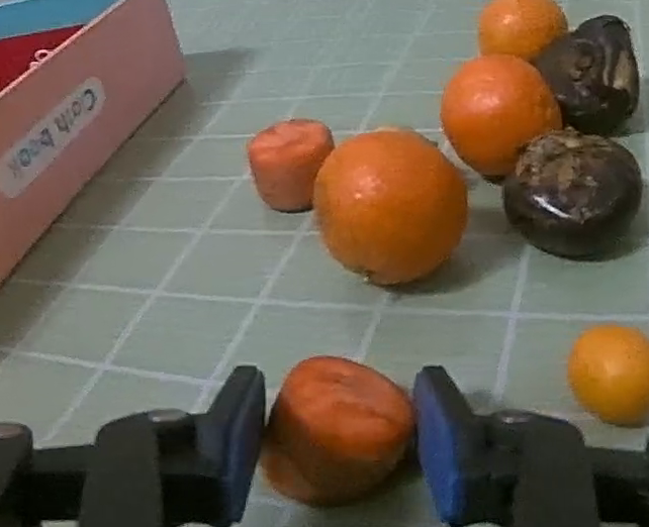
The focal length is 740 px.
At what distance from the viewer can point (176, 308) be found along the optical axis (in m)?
0.228

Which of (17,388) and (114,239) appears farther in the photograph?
(114,239)

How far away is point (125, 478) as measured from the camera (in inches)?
3.18

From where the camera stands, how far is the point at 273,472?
142 millimetres

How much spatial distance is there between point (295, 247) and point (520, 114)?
0.082 meters

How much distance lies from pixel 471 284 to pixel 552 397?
49 mm

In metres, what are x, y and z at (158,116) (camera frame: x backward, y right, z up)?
(-0.352, -0.081, 0.070)

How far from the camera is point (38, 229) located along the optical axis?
0.278m

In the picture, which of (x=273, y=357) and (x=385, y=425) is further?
(x=273, y=357)

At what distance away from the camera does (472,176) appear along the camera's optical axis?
0.249m

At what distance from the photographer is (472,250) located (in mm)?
218

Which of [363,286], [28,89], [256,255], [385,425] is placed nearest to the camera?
[385,425]

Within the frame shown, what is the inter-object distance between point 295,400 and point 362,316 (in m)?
0.074

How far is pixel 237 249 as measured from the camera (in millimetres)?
247

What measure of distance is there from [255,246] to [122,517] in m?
0.176

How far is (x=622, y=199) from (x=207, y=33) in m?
0.317

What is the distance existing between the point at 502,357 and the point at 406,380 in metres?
0.024

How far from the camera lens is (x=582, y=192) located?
194mm

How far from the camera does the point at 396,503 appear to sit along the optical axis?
14.8 cm

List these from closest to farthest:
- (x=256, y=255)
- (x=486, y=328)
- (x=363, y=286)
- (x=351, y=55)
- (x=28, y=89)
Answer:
(x=486, y=328) → (x=363, y=286) → (x=256, y=255) → (x=28, y=89) → (x=351, y=55)

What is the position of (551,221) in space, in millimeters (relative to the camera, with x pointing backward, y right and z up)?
(-197, 61, 11)

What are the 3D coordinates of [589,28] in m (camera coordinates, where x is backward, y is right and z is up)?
(-0.249, 0.096, 0.084)

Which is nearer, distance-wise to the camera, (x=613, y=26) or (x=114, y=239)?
(x=613, y=26)
